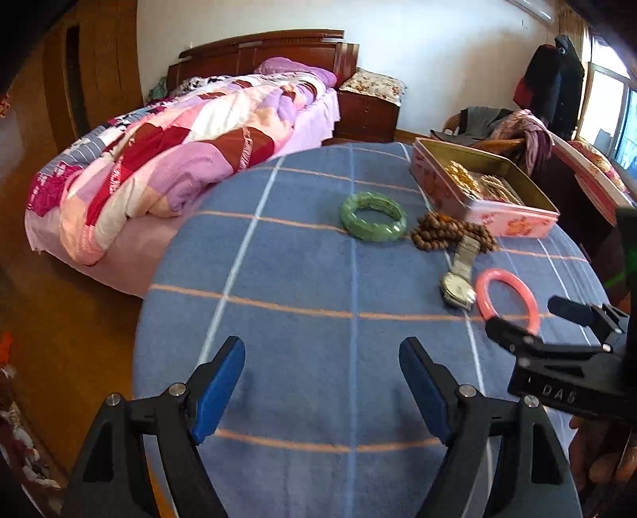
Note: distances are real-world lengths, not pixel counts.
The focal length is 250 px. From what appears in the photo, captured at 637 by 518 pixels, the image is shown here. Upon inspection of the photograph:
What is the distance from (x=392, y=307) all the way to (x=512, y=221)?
0.651ft

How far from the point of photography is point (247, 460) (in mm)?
95

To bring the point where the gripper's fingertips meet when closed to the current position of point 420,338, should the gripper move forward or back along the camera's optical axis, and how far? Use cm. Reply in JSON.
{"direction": "forward", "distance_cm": 2.5}

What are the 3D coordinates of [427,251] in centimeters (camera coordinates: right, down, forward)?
(9.9, -2.2, 21.3)

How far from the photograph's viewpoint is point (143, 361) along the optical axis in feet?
0.400

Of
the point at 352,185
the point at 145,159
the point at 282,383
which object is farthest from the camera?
the point at 145,159

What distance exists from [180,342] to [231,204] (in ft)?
0.481

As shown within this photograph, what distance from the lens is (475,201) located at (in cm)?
19.7

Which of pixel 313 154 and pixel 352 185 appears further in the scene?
pixel 313 154

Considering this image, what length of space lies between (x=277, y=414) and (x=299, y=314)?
0.068m

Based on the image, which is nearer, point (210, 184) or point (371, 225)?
point (371, 225)

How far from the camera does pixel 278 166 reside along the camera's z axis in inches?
10.82

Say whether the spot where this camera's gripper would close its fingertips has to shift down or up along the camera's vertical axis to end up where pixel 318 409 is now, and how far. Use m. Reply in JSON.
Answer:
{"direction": "down", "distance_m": 0.040}

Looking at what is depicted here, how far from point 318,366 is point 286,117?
0.869 m

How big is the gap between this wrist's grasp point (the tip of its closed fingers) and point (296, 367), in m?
0.026

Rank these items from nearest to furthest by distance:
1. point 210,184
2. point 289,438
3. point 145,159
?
point 289,438, point 210,184, point 145,159

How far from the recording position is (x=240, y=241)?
0.198m

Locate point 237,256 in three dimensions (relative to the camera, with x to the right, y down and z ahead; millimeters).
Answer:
(-66, -15, 188)

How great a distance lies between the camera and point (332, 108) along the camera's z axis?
154.3cm

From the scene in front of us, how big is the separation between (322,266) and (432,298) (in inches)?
3.58

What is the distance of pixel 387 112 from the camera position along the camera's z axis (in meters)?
1.674

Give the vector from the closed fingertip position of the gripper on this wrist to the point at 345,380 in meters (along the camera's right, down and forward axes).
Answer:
(0.015, 0.028, 0.004)

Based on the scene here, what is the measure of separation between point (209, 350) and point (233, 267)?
0.224ft

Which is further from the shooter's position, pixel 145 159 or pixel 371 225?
pixel 145 159

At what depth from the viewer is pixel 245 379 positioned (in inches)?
5.03

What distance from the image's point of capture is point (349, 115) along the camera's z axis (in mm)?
1767

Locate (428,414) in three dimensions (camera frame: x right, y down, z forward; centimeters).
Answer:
(4.0, 5.2, 7.4)
